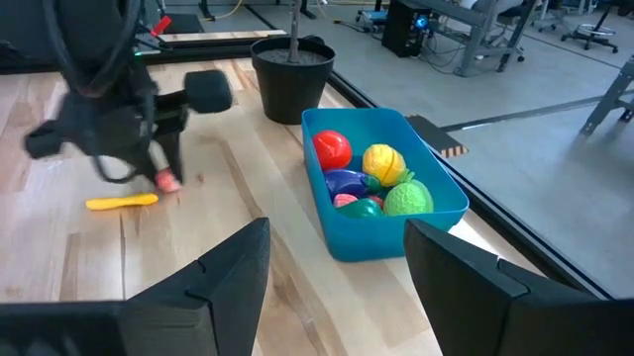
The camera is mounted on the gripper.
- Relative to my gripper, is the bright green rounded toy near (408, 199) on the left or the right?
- right
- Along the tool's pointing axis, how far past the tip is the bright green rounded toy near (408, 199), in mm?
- about 188mm
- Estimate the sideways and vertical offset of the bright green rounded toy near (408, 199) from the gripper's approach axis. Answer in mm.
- right 80mm, down 74mm
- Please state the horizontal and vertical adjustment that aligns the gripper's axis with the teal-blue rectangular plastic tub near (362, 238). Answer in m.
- right 0.030m, down 0.091m
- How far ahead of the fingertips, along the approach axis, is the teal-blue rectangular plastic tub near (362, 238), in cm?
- about 14.5cm
